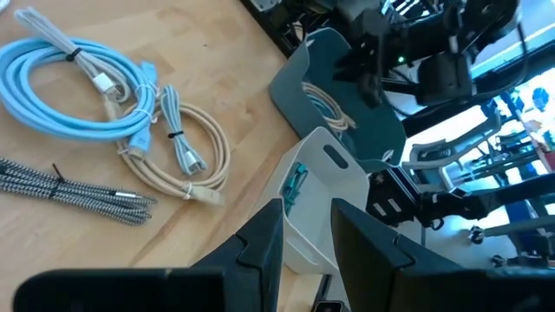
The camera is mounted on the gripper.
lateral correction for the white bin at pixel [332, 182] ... right
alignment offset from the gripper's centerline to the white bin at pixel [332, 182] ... right: 8.4 centimeters, down: 16.0 centimeters
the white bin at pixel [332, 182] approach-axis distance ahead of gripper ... 37.0 centimeters
